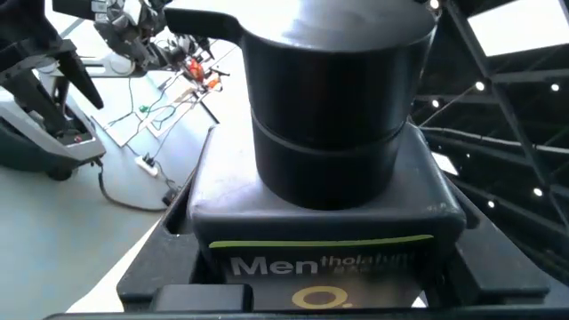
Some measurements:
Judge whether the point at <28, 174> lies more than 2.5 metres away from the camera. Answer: No
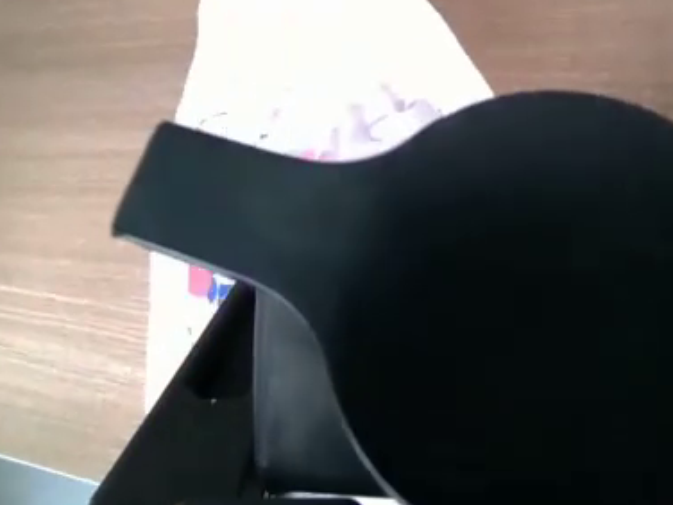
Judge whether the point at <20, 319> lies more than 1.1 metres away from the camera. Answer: No
